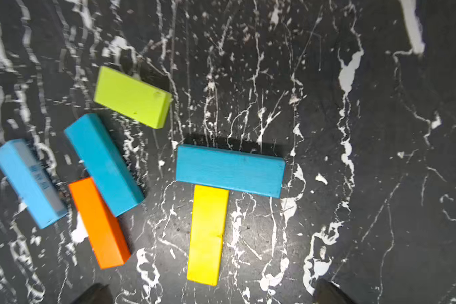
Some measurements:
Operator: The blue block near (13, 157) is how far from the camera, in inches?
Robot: I'd say 8.8in.
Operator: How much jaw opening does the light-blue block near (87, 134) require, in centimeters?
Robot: Just about 3.3cm.
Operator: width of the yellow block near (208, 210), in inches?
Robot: Maybe 1.1in.
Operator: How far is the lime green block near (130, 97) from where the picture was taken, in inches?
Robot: Around 7.5in.
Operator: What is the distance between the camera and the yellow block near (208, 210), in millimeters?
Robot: I'd estimate 200mm.
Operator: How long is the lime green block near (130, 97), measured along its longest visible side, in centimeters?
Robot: It's about 6.4cm long.
